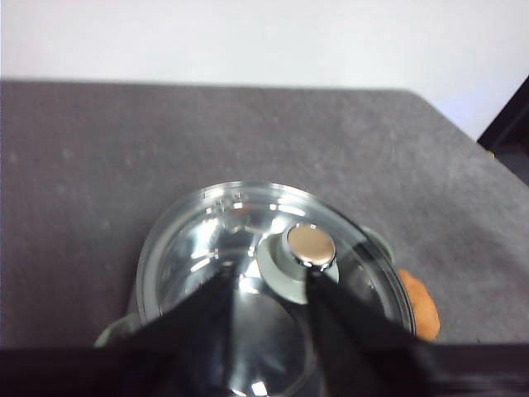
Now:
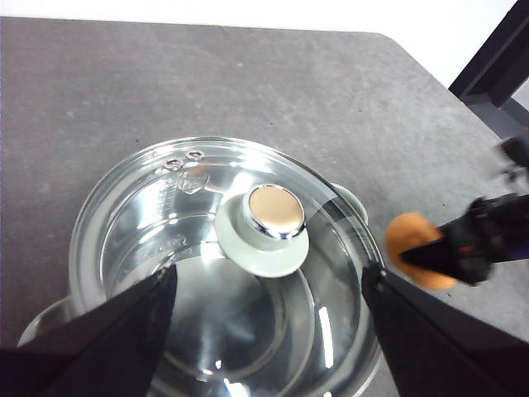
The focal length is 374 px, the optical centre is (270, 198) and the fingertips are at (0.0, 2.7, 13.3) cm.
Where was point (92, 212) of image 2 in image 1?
[154, 243]
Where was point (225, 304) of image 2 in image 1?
[260, 334]
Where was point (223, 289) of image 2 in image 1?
[259, 320]
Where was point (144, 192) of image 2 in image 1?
[195, 229]
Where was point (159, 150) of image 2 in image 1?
[209, 191]
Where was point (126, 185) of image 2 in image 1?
[181, 222]
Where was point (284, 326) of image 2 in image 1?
[313, 358]
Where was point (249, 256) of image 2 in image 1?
[286, 285]
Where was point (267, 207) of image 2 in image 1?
[303, 242]
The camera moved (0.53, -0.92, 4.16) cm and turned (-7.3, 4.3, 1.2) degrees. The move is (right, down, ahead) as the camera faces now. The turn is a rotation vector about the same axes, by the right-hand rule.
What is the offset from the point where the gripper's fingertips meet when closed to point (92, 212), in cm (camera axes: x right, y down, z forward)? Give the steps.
Match in image 1: (154, 243)
Lens distortion: small
Corrected for the turn = (154, 243) rotated by (7.3, -4.3, -1.2) degrees = (124, 198)
Parallax in x = 124 - 92 = 32 px
Pixels from centre = 124 - 270 = -146 px
Depth = (focal length * move right - pixels from centre * move ahead) / parallax = (374 * 0.53 - (-146) * 4.16) / 32 = (198.22 - (-607.36)) / 32 = 805.58 / 32 = 25.2 cm
Right of the camera = (x - centre x) * depth / focal length = (92 - 270) * 25.2 / 374 = -12.0 cm
Down from the camera = (y - centre y) * depth / focal length = (212 - 198) * 25.2 / 374 = 0.9 cm
From the fingertips = (right, down, depth) - fingertips = (-12.0, 0.9, 25.2) - (0.0, 2.7, 13.3) = (-12.0, -1.8, 11.9) cm
Would closing now pinch that exact spot? no
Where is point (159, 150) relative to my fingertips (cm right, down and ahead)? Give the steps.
Match in image 1: (209, 191)
Lens distortion: small
Corrected for the turn = (209, 191) rotated by (7.3, -4.3, -1.2) degrees = (178, 144)
Parallax in x = 178 - 159 = 19 px
Pixels from centre = 178 - 270 = -92 px
Depth = (focal length * move right - pixels from centre * move ahead) / parallax = (374 * 0.53 - (-92) * 4.16) / 19 = (198.22 - (-382.72)) / 19 = 580.94 / 19 = 30.6 cm
Right of the camera = (x - centre x) * depth / focal length = (159 - 270) * 30.6 / 374 = -9.1 cm
Down from the camera = (y - centre y) * depth / focal length = (150 - 198) * 30.6 / 374 = -3.9 cm
From the fingertips = (right, down, depth) - fingertips = (-9.1, -3.9, 30.6) - (0.0, 2.7, 13.3) = (-9.1, -6.6, 17.3) cm
Would closing now pinch that exact spot? no
